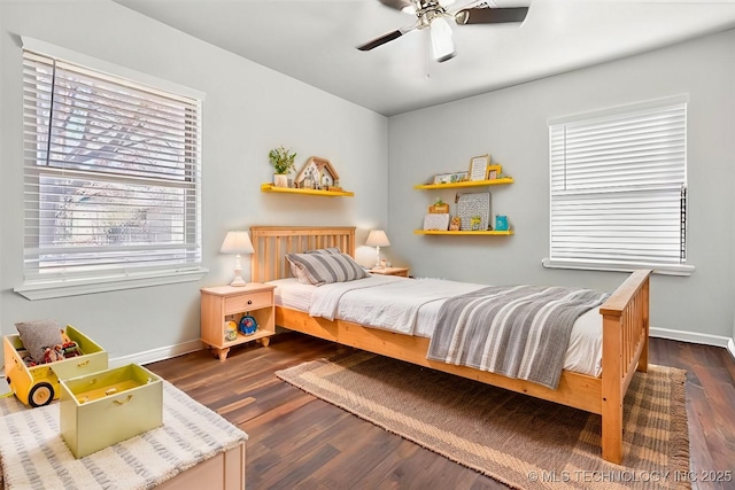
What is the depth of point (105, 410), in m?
0.974
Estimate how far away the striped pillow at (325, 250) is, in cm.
396.1
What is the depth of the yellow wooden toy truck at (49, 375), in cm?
124.2
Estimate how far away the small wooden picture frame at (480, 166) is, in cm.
435.2
